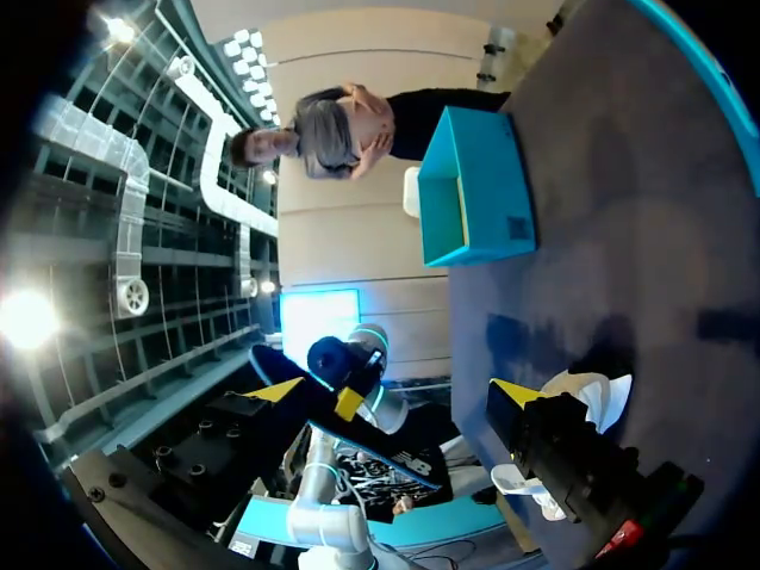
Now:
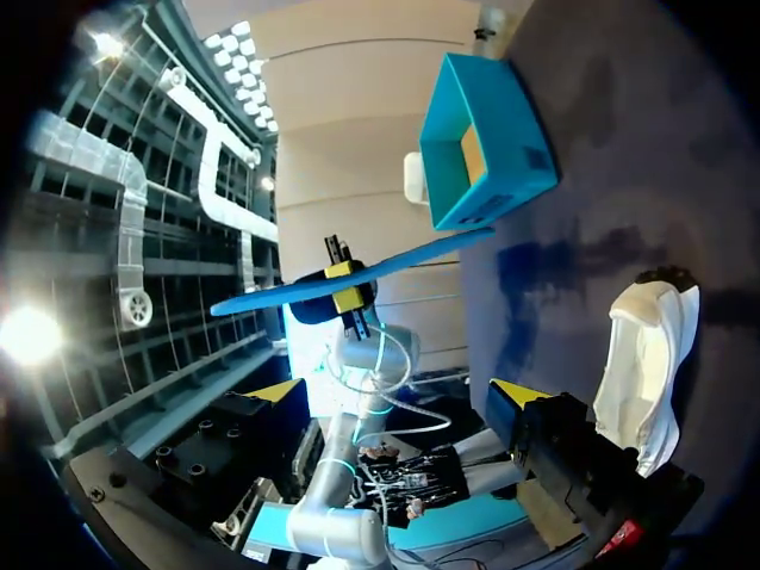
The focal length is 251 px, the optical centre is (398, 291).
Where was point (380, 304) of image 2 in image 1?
[373, 312]
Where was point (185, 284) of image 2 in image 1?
[181, 273]
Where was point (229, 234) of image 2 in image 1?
[228, 226]
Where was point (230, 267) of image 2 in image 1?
[227, 259]
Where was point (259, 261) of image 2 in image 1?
[256, 254]
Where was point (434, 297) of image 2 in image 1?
[425, 308]
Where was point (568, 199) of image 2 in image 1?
[542, 267]
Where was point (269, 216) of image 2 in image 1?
[269, 209]
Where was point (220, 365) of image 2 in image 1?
[213, 356]
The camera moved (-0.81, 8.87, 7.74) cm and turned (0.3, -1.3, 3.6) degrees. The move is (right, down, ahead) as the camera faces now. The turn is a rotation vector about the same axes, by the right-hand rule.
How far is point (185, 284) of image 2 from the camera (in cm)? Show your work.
Match in image 1: (181, 273)
Lens distortion: too large to triangulate
Depth ≈ 372.8 cm
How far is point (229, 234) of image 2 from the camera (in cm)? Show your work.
Match in image 1: (228, 226)
Lens distortion: too large to triangulate
Depth ≈ 501.6 cm
